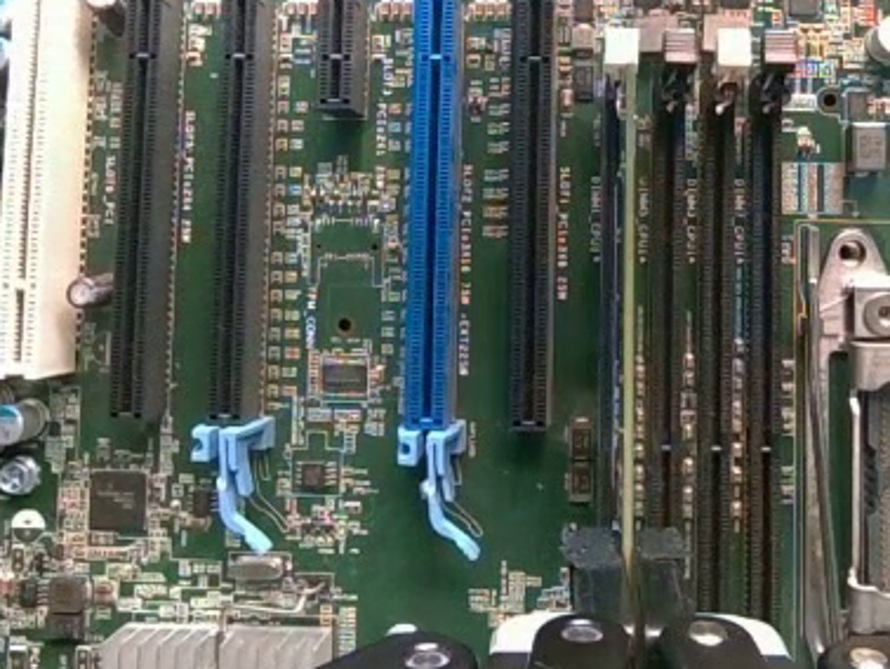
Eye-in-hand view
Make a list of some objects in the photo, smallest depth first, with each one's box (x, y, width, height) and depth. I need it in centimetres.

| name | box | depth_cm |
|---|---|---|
| black expansion slot | [744, 71, 42, 551] | 18.9 |
| black expansion slot | [692, 71, 45, 539] | 19.5 |
| black expansion slot | [643, 66, 49, 462] | 19.6 |

